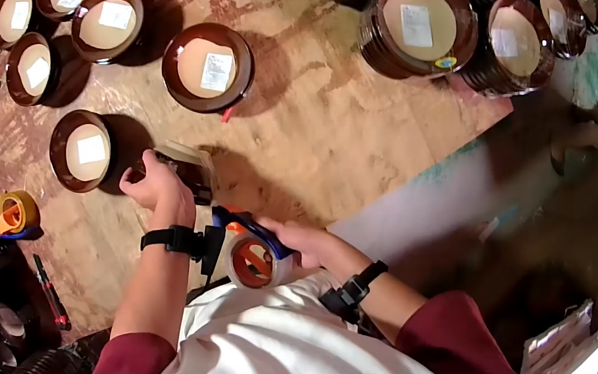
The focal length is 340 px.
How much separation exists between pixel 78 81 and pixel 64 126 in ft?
0.482

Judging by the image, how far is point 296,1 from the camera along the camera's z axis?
2.154ft

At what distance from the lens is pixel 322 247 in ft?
1.729

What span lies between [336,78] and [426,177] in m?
1.053

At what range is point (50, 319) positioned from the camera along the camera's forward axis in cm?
70.7

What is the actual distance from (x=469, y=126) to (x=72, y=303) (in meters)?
1.080

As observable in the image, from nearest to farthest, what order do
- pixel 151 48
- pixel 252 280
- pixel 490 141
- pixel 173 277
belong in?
pixel 173 277, pixel 252 280, pixel 151 48, pixel 490 141

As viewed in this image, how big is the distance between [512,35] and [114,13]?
0.799 m

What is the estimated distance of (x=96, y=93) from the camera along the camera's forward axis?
648 mm

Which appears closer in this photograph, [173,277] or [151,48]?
[173,277]

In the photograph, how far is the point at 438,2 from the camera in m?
0.496

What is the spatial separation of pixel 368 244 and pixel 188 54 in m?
1.218

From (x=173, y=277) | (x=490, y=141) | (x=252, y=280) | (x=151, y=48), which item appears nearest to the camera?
(x=173, y=277)

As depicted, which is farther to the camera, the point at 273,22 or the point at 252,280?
the point at 273,22

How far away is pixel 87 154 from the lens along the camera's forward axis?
60.4 centimetres

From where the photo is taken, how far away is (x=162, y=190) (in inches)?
18.34

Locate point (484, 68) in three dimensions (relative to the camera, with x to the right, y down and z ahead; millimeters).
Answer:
(357, -212, 547)

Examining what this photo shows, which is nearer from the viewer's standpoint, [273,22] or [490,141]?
[273,22]

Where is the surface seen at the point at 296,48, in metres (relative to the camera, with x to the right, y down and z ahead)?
(0.002, -0.284, 0.667)

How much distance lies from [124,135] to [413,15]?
62.2cm

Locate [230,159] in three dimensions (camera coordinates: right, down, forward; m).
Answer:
(-0.140, -0.056, 0.692)

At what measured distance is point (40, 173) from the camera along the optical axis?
2.182 ft

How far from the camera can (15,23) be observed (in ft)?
1.760
